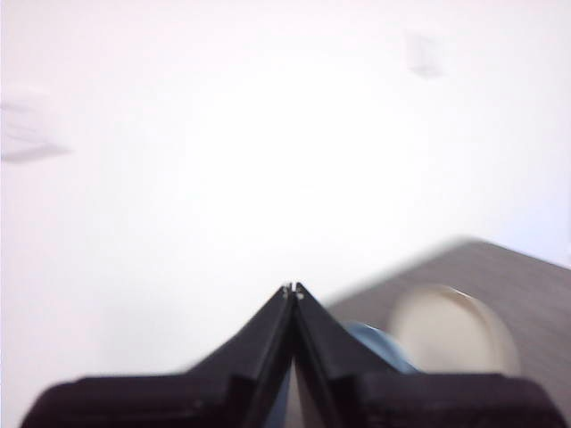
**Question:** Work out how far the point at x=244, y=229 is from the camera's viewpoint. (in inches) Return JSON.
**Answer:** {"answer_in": 32.6}

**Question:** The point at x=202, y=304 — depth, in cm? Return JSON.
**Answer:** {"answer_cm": 83.2}

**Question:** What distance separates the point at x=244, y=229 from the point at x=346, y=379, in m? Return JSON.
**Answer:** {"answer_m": 0.774}

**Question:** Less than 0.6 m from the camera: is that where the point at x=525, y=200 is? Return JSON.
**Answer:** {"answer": false}

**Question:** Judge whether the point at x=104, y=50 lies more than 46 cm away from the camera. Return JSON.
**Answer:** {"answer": true}

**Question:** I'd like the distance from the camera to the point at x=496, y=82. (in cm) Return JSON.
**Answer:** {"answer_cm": 101.0}

